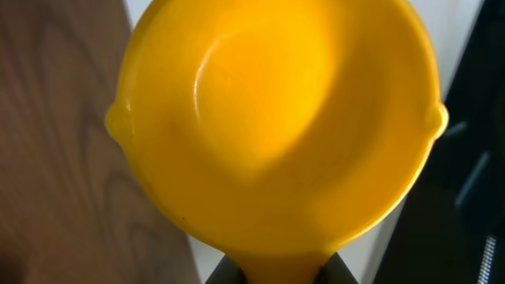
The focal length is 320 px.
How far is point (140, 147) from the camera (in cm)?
7.3
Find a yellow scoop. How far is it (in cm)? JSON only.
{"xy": [277, 115], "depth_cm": 9.6}
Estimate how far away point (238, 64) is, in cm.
9.2
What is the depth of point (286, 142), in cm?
9.6
